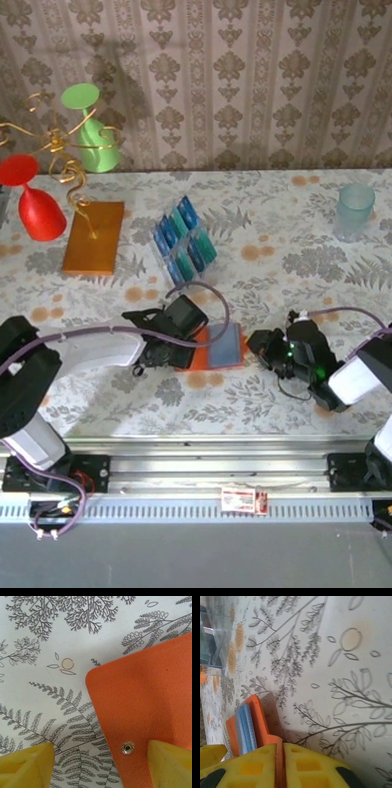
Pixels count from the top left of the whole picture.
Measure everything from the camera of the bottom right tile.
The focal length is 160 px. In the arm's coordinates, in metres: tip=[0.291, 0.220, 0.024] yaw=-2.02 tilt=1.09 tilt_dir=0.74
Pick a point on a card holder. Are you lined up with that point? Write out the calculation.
Card holder: at (259, 713)
Spot straight below the gripper: (296, 746)
Gap right in the picture ≈ -0.026 m
Gap up in the picture ≈ 0.017 m
Picture right, in the arm's axes = (cos(yaw), sin(yaw)) = (cos(-2.02), sin(-2.02)) = (-0.434, -0.901)
Picture up, in the arm's axes = (-sin(yaw), cos(yaw)) = (0.901, -0.434)
Move = gap right × picture right + gap up × picture up = -0.026 × (-0.434, -0.901) + 0.017 × (0.901, -0.434) = (0.027, 0.016) m
Target = tip + move = (0.291, 0.220) + (0.027, 0.016) = (0.318, 0.236) m
Length of the move = √(0.027² + 0.016²) = 0.031 m
Lined up (within 0.02 m)? 0.031 ≥ 0.02, so no
